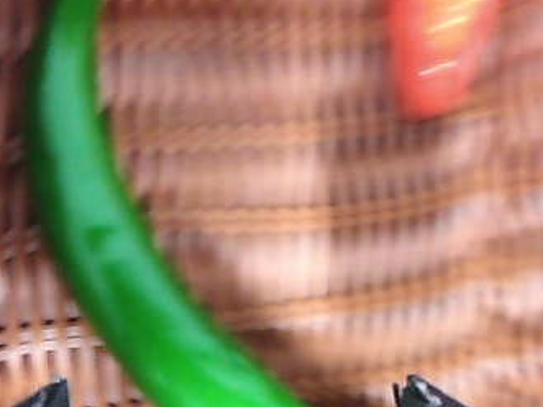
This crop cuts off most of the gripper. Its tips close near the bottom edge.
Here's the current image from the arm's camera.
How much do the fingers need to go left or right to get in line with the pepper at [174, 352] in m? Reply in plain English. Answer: 0.013 m left or so.
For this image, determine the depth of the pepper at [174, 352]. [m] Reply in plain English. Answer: 0.151 m.
